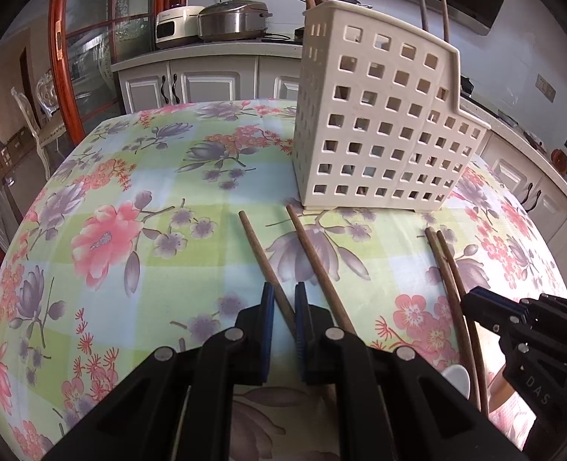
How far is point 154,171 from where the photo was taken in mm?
206

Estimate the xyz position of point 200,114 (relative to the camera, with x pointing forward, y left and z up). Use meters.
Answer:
(0.305, 0.126, 0.177)

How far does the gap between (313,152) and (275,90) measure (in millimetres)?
620

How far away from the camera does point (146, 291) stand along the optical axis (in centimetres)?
12.5

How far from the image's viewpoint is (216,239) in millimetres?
157

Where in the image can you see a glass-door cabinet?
[91,63]

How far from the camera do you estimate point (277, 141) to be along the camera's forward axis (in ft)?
0.833

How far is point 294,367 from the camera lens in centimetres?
10.6

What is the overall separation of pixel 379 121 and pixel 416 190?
0.078 m

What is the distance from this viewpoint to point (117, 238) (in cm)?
14.8

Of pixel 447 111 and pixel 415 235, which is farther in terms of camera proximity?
pixel 415 235

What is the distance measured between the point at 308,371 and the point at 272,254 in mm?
93

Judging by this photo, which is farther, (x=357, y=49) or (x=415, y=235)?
(x=415, y=235)

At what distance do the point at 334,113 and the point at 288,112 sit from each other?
0.768 ft

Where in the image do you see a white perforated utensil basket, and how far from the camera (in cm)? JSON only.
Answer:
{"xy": [382, 137], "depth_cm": 13.1}

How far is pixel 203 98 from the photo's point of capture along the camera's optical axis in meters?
0.712

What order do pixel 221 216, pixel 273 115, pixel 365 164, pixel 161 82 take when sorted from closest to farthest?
pixel 365 164, pixel 221 216, pixel 273 115, pixel 161 82

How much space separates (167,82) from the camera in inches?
27.04

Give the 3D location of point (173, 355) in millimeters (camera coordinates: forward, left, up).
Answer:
(64, 38, -42)
